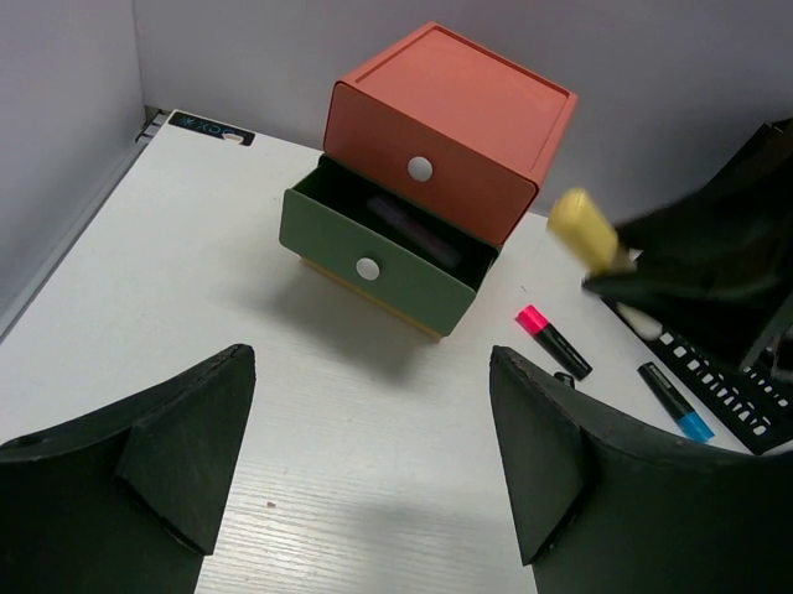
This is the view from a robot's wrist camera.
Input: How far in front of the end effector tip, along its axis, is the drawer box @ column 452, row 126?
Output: Around 28.1cm forward.
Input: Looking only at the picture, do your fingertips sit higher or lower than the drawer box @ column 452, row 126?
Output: In the picture, the fingertips appear lower than the drawer box @ column 452, row 126.
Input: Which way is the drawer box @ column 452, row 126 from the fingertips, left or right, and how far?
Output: That's 5.7cm to the right.
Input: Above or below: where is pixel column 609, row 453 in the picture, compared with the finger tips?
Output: In the picture, pixel column 609, row 453 is below the finger tips.
